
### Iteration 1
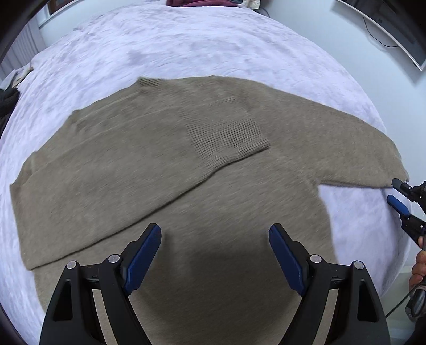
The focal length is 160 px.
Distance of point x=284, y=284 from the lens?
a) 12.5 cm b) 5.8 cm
a

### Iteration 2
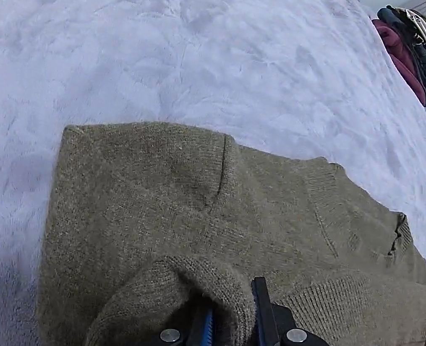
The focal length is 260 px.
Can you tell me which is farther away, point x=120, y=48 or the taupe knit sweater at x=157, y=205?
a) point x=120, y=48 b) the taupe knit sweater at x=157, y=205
a
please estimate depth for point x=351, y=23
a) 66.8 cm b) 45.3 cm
b

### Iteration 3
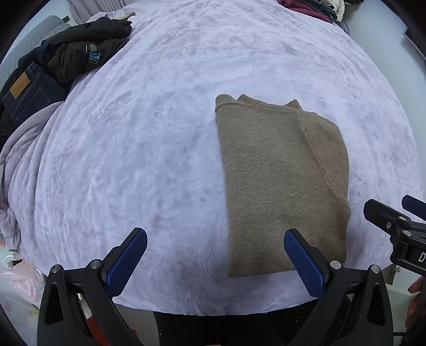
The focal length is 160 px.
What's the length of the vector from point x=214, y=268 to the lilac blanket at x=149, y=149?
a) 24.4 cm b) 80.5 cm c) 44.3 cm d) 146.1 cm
a
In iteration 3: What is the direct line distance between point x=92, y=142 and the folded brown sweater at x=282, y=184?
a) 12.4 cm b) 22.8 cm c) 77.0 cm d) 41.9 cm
d
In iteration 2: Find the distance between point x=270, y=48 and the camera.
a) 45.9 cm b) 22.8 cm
b
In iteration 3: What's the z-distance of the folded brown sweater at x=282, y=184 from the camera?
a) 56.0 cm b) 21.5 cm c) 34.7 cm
b
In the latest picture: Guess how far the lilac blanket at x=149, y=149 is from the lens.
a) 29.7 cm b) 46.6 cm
a
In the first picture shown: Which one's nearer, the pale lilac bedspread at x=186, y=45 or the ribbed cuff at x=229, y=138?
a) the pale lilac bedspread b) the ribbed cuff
b
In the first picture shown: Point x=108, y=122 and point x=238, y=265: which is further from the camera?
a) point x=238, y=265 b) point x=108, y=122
b
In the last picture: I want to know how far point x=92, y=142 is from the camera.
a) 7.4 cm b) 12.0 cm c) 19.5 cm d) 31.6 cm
d
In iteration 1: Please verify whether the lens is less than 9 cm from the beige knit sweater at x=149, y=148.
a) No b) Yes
a
